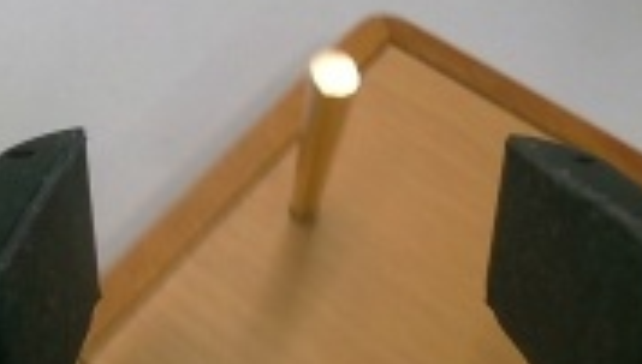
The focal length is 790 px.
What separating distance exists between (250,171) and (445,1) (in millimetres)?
102

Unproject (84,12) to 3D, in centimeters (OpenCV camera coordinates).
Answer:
(-6.3, -4.5, 20.3)

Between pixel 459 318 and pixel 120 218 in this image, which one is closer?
pixel 459 318

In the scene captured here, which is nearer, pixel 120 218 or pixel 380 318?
pixel 380 318

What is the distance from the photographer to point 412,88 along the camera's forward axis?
0.177 meters

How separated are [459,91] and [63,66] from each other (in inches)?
3.78

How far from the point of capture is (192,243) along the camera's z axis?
0.475 feet

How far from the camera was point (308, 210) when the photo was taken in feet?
0.490

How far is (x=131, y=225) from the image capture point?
170 mm

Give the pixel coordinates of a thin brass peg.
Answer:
(319,138)

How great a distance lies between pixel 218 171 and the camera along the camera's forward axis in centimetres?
15.7

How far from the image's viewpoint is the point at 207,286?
0.457 feet

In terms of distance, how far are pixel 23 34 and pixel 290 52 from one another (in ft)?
0.226

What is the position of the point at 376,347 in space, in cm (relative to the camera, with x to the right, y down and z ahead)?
(0.9, 2.9, 13.8)

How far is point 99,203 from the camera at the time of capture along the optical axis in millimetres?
171

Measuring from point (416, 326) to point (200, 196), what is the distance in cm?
4.8

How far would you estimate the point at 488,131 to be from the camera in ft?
0.571
